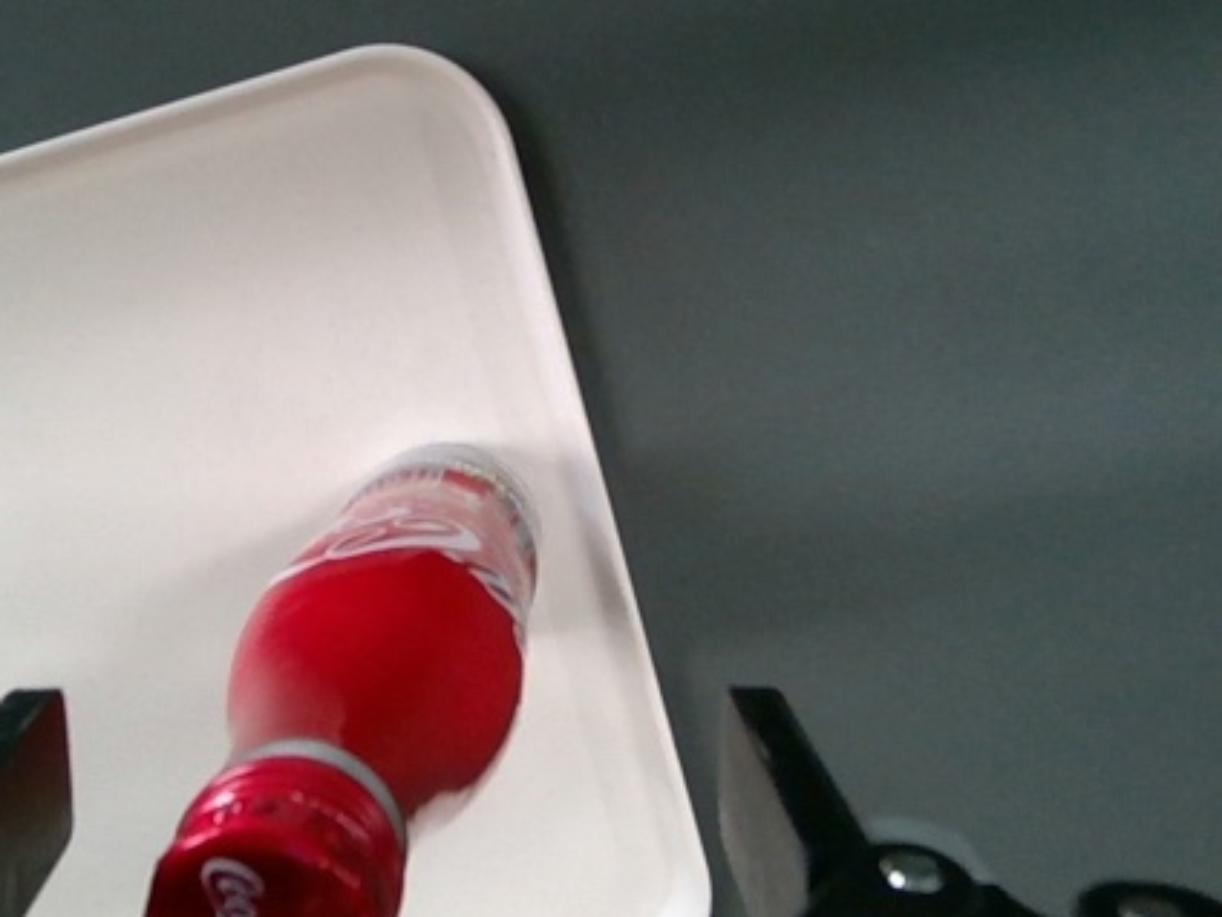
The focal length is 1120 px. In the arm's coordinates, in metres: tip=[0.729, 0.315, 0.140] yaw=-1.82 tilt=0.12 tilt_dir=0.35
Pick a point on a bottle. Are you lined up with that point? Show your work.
Bottle: pixel (378, 656)
Going straight down, the gripper lands at: (384, 709)
Error right in the image ≈ -0.002 m
Error up in the image ≈ 0.004 m
Image right, in the arm's axes = (cos(yaw), sin(yaw)) = (cos(-1.82), sin(-1.82)) = (-0.247, -0.969)
Image up, in the arm's axes = (-sin(yaw), cos(yaw)) = (0.969, -0.247)
Move = error right * image right + error up * image up = -0.002 * (-0.247, -0.969) + 0.004 * (0.969, -0.247) = (0.004, 0.001) m
Goal = tip + move = (0.729, 0.315) + (0.004, 0.001) = (0.733, 0.316) m
Length of the move = sqrt(0.004^2 + 0.001^2) = 0.004 m
Lined up (within 0.02 m)? 0.004 < 0.02, so yes
